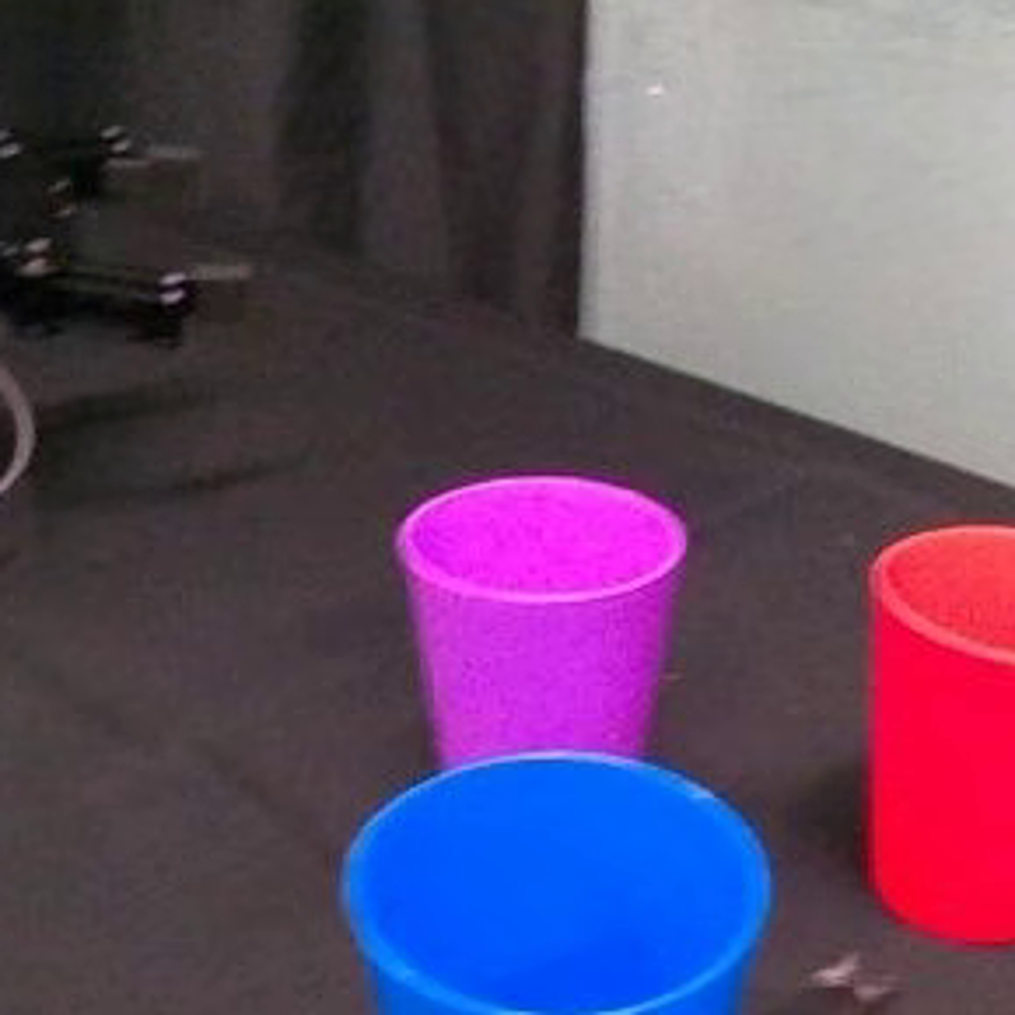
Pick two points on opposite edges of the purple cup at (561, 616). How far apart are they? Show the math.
Actual size ≈ 5.7 cm
Edges: (415, 625), (670, 610)
Apparent size = √((670 - 415)² + (625 - 610)²) = 255 px
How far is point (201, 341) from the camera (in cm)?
68.2
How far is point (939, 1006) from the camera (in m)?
0.303
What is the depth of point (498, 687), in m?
0.302
